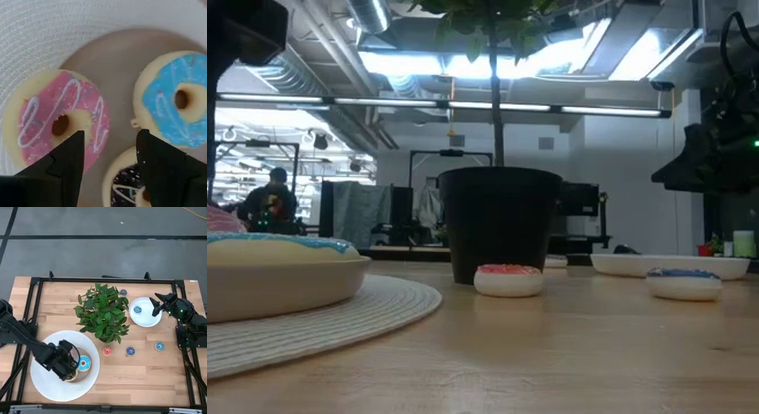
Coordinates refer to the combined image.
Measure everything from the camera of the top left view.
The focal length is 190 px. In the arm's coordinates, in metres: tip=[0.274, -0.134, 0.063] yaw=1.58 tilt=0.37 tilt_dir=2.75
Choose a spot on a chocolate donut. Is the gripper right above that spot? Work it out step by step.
Chocolate donut: pixel (124, 183)
Where the gripper would land: (91, 128)
Error right in the picture ≈ 0.027 m
Error up in the picture ≈ -0.046 m
Picture right, in the arm's axes = (cos(yaw), sin(yaw)) = (cos(1.58), sin(1.58)) = (-0.009, 1.000)
Picture up, in the arm's axes = (-sin(yaw), cos(yaw)) = (-1.000, -0.009)
Move = error right * picture right + error up * picture up = 0.027 * (-0.009, 1.000) + (-0.046) * (-1.000, -0.009) = (0.046, 0.027) m
Goal = tip + move = (0.274, -0.134) + (0.046, 0.027) = (0.320, -0.107) m
Distance to move = sqrt(0.046^2 + 0.027^2) = 0.053 m
Lined up (within 0.02 m)? 0.053 >= 0.02, so no
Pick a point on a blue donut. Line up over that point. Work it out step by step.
Blue donut: pixel (187, 99)
Where the gripper would land: (91, 128)
Error right in the picture ≈ 0.087 m
Error up in the picture ≈ 0.023 m
Picture right, in the arm's axes = (cos(yaw), sin(yaw)) = (cos(1.58), sin(1.58)) = (-0.009, 1.000)
Picture up, in the arm's axes = (-sin(yaw), cos(yaw)) = (-1.000, -0.009)
Move = error right * picture right + error up * picture up = 0.087 * (-0.009, 1.000) + 0.023 * (-1.000, -0.009) = (-0.024, 0.087) m
Goal = tip + move = (0.274, -0.134) + (-0.024, 0.087) = (0.250, -0.047) m
Distance to move = sqrt((-0.024)^2 + 0.087^2) = 0.090 m
Lined up before the move (within 0.02 m)? 0.090 >= 0.02, so no
